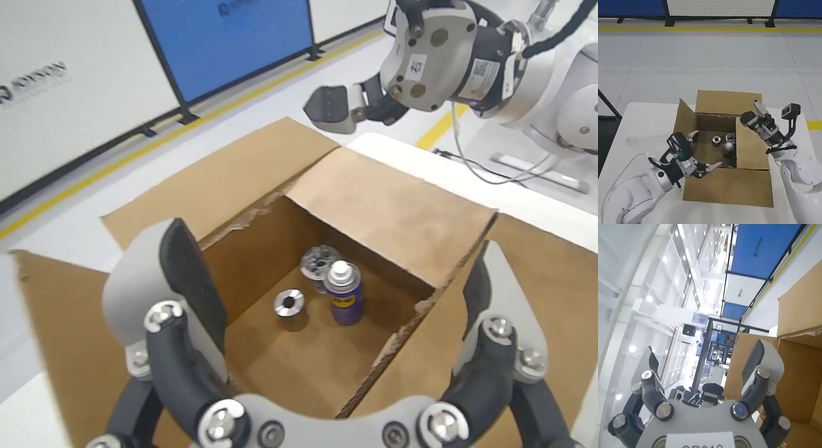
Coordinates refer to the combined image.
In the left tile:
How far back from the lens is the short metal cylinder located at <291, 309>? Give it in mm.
380
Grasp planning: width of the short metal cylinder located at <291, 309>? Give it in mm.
39
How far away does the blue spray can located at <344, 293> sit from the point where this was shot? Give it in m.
0.341
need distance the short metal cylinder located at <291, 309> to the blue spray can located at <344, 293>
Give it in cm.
8.3
